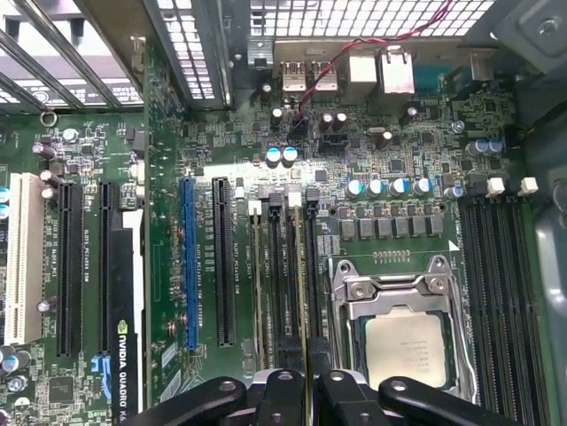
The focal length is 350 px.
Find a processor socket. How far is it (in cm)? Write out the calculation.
Position in the image: (402, 342)
Opposite edges: (332, 333), (464, 329)
Span in the image = √((464 − 332)² + (333 − 329)²) = 132 px
Real span ≈ 7.5 cm
Depth = focal length × real span / span in the image = 350 × 7.5 / 132 = 19.9 cm
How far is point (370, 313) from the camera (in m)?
0.191
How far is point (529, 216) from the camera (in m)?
0.211
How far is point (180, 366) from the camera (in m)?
0.159
